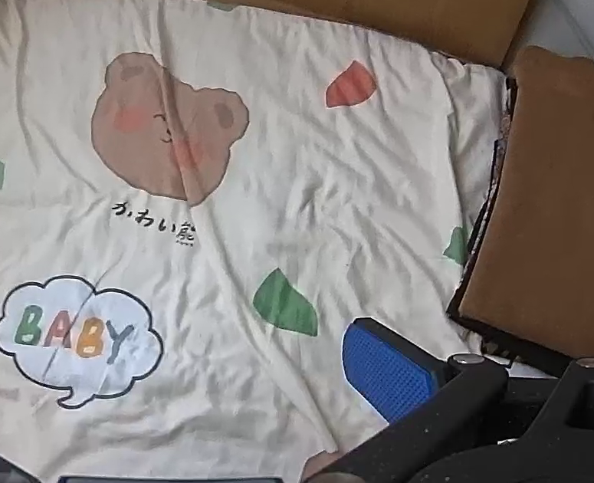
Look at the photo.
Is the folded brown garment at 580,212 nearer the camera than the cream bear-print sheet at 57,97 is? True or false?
true
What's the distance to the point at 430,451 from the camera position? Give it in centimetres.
about 7.1 cm
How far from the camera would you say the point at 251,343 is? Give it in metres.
about 0.571 m
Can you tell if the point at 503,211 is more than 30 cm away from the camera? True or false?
true
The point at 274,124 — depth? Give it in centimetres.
about 68.6 cm
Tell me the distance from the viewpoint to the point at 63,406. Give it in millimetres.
about 528 mm
